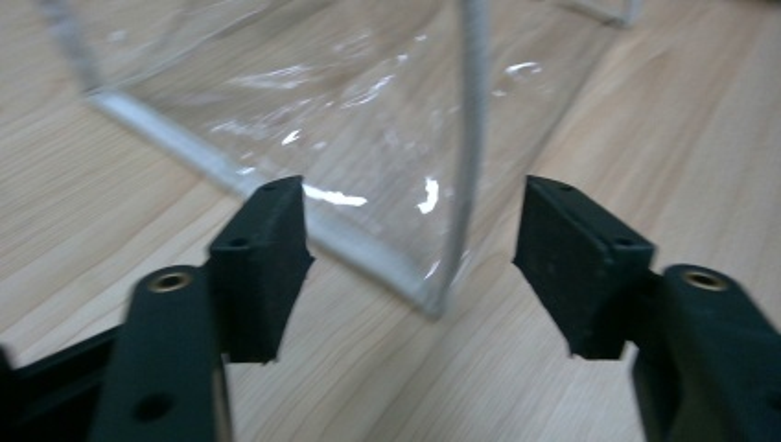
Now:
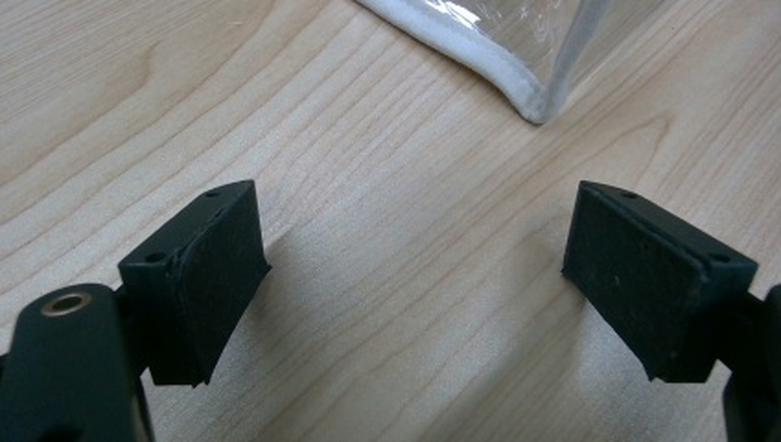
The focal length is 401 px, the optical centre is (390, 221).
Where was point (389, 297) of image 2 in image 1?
[385, 319]
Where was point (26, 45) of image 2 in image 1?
[101, 160]
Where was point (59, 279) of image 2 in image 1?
hidden
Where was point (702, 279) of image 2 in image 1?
on the gripper
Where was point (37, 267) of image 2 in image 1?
hidden
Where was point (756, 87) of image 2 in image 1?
[612, 162]
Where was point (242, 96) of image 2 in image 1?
hidden
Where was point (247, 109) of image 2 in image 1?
hidden
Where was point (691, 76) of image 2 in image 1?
[571, 157]
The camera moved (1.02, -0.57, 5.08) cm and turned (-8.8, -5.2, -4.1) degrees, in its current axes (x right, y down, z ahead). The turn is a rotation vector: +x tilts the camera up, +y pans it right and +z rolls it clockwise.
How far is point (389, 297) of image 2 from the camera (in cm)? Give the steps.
In image 1: (385, 319)
Lens distortion: small
Corrected for the turn = (385, 319) rotated by (8.8, 5.2, 4.1) degrees = (416, 256)
Shift in y = 256 - 297 = -41 px
Pixels from centre = 256 - 221 = 35 px
Depth = (focal length * move down - pixels from centre * move ahead) / shift = (401 * (-0.57) - 35 * 5.08) / (-41) = (-228.57 - 177.8) / (-41) = -406.37 / (-41) = 9.9 cm
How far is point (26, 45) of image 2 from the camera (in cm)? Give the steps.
In image 1: (101, 160)
Lens distortion: small
Corrected for the turn = (101, 160) rotated by (8.8, 5.2, 4.1) degrees = (150, 81)
Shift in x = 150 - 26 = 124 px
Pixels from centre = 150 - 390 = -240 px
Depth = (focal length * move right - pixels from centre * move ahead) / shift = (401 * 1.02 - (-240) * 5.08) / 124 = (409.02 - (-1219.2)) / 124 = 1628.22 / 124 = 13.1 cm
